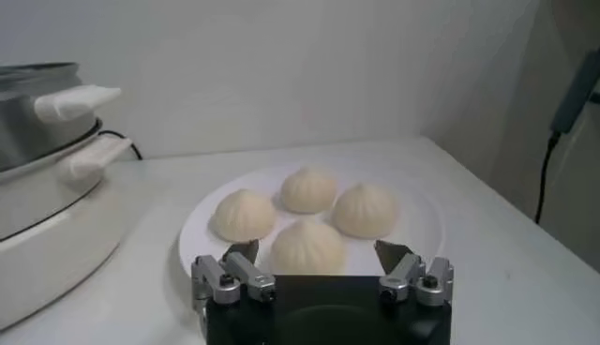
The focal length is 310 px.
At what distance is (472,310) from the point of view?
0.968 feet

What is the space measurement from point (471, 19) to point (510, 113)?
0.755ft

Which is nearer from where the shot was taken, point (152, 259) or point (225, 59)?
point (152, 259)

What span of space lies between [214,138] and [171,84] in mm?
134

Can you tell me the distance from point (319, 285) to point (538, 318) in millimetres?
261

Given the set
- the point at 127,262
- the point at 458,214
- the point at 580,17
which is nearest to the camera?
the point at 127,262

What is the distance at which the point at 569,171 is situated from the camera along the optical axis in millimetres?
690

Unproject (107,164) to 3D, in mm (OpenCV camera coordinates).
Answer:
(-211, -10, 328)

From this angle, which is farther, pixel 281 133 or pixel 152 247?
pixel 281 133

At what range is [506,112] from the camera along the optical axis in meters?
0.67

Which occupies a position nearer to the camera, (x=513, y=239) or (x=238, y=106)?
(x=513, y=239)

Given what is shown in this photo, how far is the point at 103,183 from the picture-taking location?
14.92 inches

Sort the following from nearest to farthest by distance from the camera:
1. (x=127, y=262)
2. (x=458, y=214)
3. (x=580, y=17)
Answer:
(x=127, y=262)
(x=458, y=214)
(x=580, y=17)

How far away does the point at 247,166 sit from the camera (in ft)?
2.02

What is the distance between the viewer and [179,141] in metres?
0.66

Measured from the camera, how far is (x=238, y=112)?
0.64 m

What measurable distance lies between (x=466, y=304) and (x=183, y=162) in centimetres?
55.9

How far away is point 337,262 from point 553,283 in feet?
0.77

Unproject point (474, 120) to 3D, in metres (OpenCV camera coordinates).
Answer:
(0.377, -0.117, 0.671)

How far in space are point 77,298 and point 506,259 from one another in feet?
1.58

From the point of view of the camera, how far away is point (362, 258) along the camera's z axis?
34.5cm

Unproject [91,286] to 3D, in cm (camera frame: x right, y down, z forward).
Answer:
(-23.5, 12.5, 33.7)

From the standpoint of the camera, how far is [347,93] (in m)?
0.63
